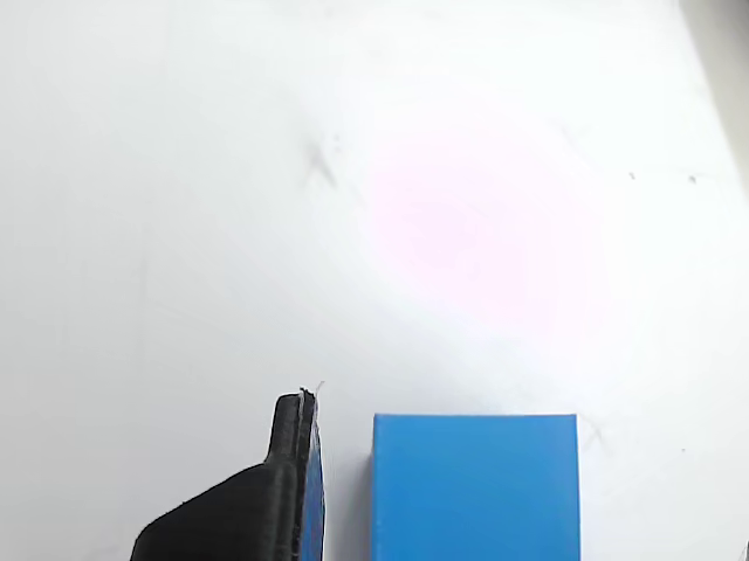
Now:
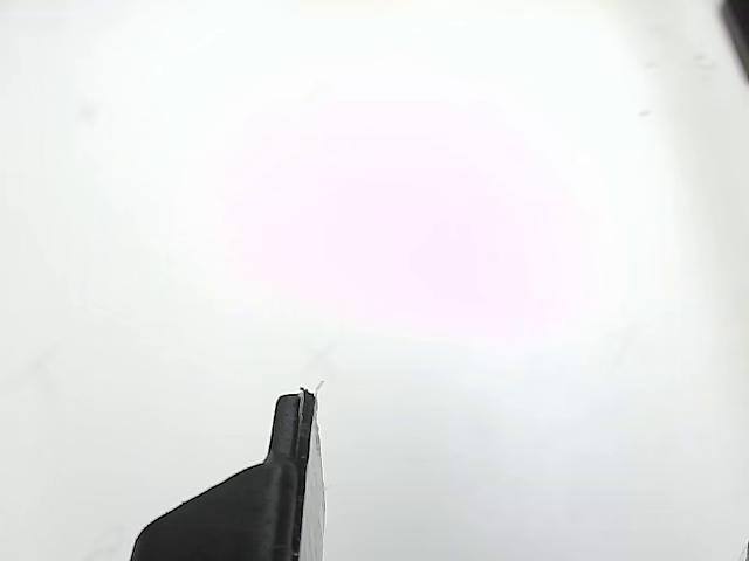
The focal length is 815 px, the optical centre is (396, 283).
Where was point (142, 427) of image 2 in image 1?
out of view
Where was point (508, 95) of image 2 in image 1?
out of view
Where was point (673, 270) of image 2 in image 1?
out of view
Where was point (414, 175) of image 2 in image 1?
out of view
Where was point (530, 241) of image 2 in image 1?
out of view
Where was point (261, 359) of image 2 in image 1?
out of view
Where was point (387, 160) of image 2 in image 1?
out of view
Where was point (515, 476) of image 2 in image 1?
out of view
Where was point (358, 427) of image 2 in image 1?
out of view
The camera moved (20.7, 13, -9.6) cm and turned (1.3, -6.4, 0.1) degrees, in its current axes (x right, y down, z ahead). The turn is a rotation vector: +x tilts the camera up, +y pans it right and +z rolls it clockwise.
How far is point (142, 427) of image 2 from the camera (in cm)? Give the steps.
Same point in image 1: out of view, so can't triangulate
Estimated depth ≈ 29.0 cm
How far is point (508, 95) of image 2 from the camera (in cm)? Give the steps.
Same point in image 1: out of view, so can't triangulate
Estimated depth ≈ 34.9 cm
